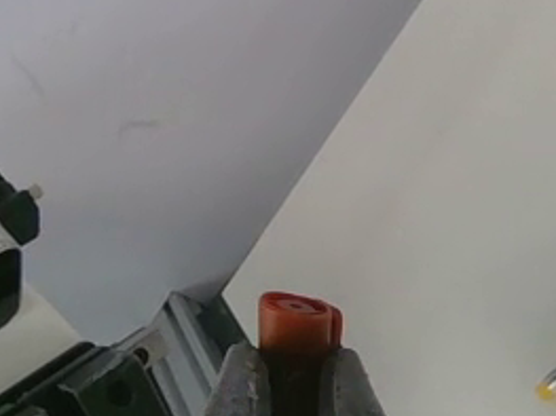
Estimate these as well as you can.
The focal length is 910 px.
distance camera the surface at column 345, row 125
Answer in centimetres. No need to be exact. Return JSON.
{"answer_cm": 75}
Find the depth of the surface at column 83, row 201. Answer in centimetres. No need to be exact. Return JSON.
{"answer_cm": 79}
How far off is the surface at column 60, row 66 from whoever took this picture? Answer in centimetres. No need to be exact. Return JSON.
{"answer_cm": 74}
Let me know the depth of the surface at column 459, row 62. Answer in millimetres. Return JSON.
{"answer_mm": 657}
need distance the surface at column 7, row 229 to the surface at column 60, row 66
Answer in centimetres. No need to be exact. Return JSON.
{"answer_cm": 52}
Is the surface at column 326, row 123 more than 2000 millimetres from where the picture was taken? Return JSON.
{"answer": false}
